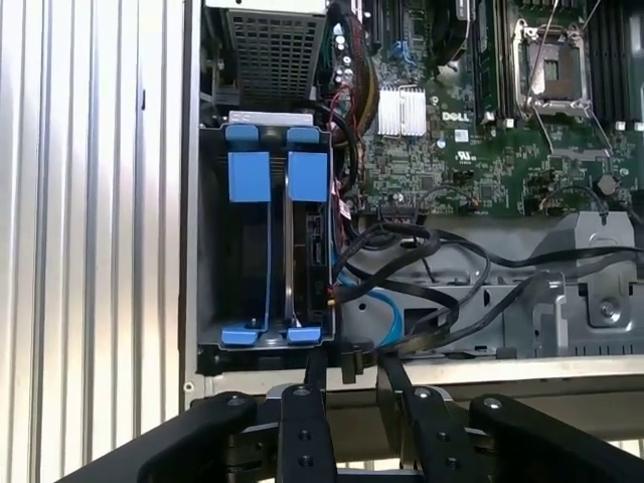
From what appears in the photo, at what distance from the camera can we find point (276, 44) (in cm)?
23.2

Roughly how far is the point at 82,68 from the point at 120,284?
19.5 centimetres

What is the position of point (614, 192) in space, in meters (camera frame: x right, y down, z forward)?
(0.283, -0.052, 0.380)

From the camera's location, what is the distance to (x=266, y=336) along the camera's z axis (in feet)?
0.700

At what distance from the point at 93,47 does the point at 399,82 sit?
0.911ft

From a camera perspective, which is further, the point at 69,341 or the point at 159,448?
the point at 69,341

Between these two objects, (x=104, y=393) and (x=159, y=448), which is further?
(x=104, y=393)

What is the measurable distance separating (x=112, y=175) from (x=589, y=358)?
1.230 feet

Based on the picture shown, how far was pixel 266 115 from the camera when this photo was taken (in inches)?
8.17

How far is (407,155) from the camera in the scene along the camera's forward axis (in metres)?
0.359

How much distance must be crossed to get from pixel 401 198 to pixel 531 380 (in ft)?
0.627

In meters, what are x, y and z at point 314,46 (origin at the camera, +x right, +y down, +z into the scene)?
(-0.004, -0.119, 0.235)

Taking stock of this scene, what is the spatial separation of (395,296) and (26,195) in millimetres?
317

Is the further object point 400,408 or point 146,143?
point 146,143

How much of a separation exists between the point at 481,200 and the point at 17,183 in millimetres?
407

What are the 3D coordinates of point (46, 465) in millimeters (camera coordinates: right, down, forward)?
(-222, 177, 319)

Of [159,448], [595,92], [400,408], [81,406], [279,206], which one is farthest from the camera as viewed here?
[595,92]

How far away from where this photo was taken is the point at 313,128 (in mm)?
209

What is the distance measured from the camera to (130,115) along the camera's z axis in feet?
1.164

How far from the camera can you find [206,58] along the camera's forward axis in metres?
0.219

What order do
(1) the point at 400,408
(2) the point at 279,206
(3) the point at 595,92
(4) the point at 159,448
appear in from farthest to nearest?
(3) the point at 595,92 > (2) the point at 279,206 > (1) the point at 400,408 > (4) the point at 159,448

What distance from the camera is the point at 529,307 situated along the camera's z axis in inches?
9.71

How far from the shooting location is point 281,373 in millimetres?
187
